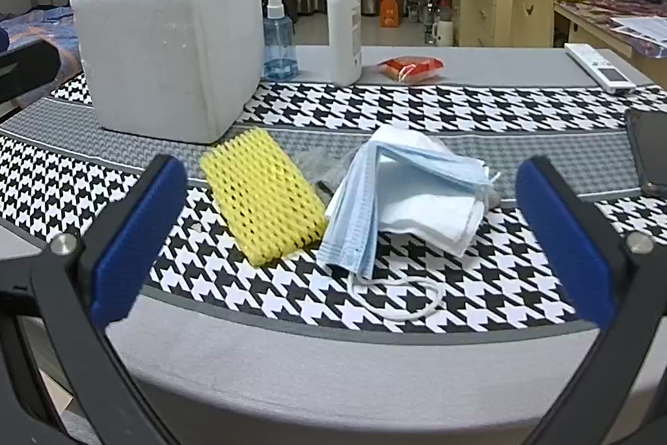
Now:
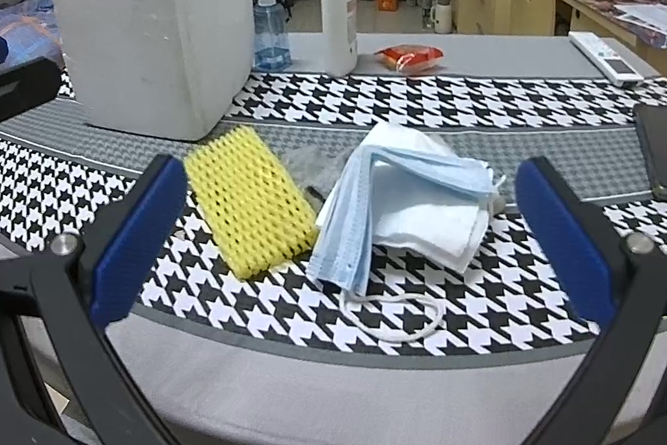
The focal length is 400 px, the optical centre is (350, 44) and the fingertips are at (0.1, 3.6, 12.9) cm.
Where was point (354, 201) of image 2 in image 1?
[361, 193]
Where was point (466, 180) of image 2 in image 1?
[463, 173]
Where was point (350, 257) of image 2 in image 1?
[357, 242]
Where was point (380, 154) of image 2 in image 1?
[384, 147]
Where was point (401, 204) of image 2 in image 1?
[403, 195]
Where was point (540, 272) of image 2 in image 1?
[533, 259]
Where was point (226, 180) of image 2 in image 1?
[241, 176]
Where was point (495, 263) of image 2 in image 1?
[491, 251]
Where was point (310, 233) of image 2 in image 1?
[319, 224]
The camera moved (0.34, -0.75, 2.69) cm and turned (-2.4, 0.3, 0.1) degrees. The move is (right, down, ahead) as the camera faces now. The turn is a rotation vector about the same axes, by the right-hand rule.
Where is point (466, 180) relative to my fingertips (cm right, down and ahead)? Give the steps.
In image 1: (463, 173)
Lens distortion: small
Corrected for the turn = (463, 173) rotated by (2.4, -0.3, -0.1) degrees = (460, 154)
Parallax in y = 154 − 180 = -26 px
Pixels from centre = 154 − 44 = 110 px
Depth = (focal length × move down − pixels from centre × move ahead) ÷ parallax = (400 × (-0.75) − 110 × 2.69) ÷ (-26) = (-300 − 295.9) ÷ (-26) = -595.9 ÷ (-26) = 22.9 cm
Right of the camera ≈ 7.1 cm
Down from the camera ≈ 8.3 cm
Offset = (right, down, depth) − fingertips = (7.1, 8.3, 22.9) − (0.1, 3.6, 12.9) = (7.0, 4.7, 10.0) cm
Is that point where the fingertips would close? no
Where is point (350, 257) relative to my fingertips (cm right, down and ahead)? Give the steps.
In image 1: (357, 242)
Lens distortion: too large to triangulate
Depth ≈ 19.8 cm
Right of the camera ≈ 0.0 cm
Down from the camera ≈ 11.7 cm
Offset = (right, down, depth) − fingertips = (0.0, 11.7, 19.8) − (0.1, 3.6, 12.9) = (-0.1, 8.1, 6.9) cm
Is that point where the fingertips would close? no
